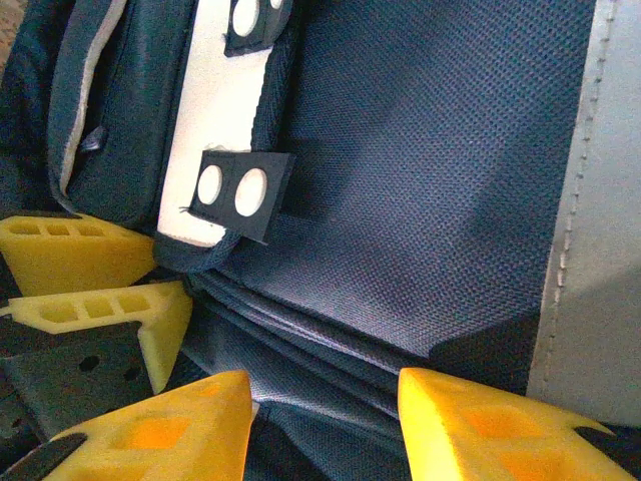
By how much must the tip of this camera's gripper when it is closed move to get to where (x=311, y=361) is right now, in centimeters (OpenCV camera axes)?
(-0.5, 0.1, 2.5)

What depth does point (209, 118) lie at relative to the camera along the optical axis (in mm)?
146

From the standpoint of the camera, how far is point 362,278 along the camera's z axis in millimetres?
105

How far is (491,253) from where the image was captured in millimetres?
84

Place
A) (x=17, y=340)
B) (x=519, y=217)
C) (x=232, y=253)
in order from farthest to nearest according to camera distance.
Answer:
(x=232, y=253) > (x=17, y=340) > (x=519, y=217)

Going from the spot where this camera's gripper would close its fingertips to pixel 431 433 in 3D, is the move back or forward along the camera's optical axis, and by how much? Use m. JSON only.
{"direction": "back", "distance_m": 0.020}

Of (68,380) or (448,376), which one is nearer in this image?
(448,376)

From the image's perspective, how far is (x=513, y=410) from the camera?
0.070 meters

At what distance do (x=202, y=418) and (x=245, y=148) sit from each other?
0.087 meters

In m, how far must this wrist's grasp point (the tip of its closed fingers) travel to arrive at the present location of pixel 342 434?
0.027

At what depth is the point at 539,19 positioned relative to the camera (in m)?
0.080

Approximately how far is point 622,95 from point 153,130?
0.168 m

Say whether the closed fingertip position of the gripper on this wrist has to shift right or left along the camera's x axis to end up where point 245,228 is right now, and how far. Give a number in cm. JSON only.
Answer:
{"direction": "left", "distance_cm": 2.4}

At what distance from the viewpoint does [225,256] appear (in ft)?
0.456

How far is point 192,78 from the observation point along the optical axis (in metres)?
0.158

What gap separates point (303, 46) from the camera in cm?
12.4

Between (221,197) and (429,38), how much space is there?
7.7cm

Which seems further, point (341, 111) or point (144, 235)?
point (144, 235)

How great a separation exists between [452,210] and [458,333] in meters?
0.028

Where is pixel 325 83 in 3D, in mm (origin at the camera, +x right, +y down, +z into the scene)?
(0, -48, 119)

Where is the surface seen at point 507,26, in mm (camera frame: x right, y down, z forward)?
(40, -46, 84)

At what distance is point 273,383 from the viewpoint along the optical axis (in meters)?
0.126

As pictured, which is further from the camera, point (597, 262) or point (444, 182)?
point (444, 182)

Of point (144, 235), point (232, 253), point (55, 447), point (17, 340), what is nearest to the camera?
point (55, 447)

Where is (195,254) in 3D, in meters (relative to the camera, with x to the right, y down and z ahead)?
(-0.049, 0.005, 0.149)
